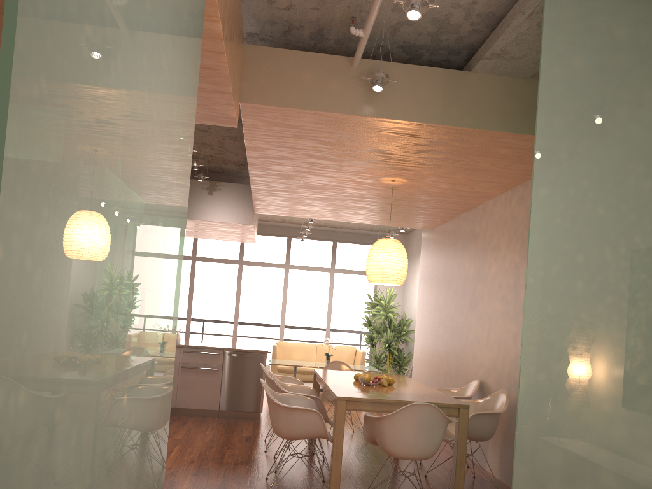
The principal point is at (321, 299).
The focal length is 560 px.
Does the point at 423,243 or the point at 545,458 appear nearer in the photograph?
the point at 545,458

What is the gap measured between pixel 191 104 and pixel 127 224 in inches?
32.4

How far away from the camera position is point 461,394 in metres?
6.08

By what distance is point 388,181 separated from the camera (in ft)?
18.4

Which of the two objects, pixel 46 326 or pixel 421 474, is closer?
pixel 46 326

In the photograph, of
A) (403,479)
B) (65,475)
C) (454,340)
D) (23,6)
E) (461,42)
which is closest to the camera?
(23,6)

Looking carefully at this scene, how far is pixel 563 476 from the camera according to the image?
285cm

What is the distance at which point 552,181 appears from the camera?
2882 millimetres

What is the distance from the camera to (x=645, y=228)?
2.92 meters

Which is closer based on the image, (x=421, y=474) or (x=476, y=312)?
(x=421, y=474)

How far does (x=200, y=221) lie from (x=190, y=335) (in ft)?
15.4

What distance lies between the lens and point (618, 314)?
290 cm

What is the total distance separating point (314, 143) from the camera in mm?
4566

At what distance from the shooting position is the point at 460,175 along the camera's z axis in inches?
204

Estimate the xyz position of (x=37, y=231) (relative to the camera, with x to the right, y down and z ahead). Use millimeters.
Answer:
(-361, -86, 712)

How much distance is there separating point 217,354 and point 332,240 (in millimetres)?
5969

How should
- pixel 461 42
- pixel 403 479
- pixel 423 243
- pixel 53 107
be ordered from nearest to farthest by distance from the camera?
pixel 53 107
pixel 461 42
pixel 403 479
pixel 423 243

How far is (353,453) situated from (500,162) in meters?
3.22

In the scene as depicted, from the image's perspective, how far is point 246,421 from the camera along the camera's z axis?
7082 millimetres

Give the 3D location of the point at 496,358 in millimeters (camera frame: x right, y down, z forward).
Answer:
(1729, 592, 5571)

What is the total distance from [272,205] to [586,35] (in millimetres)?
4892

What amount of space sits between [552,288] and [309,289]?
974cm

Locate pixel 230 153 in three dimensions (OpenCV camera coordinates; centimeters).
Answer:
(-117, -187, 724)
